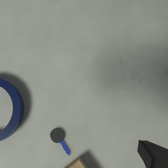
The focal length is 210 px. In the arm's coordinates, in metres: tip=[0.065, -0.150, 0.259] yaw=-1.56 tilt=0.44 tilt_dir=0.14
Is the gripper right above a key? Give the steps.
Key: at (59, 138)
Spot straight below the gripper: (65, 129)
Error right in the picture ≈ -0.008 m
Error up in the picture ≈ -0.013 m
Picture right, in the arm's axes = (cos(yaw), sin(yaw)) = (cos(-1.56), sin(-1.56)) = (0.011, -1.000)
Picture up, in the arm's axes = (-sin(yaw), cos(yaw)) = (1.000, 0.011)
Move = error right · picture right + error up · picture up = -0.008 · (0.011, -1.000) + (-0.013) · (1.000, 0.011) = (-0.013, 0.008) m
New position = tip + move = (0.065, -0.150) + (-0.013, 0.008) = (0.052, -0.142) m
Length of the move = √((-0.013)² + 0.008²) = 0.015 m
Lined up (within 0.02 m)? 0.015 < 0.02, so yes
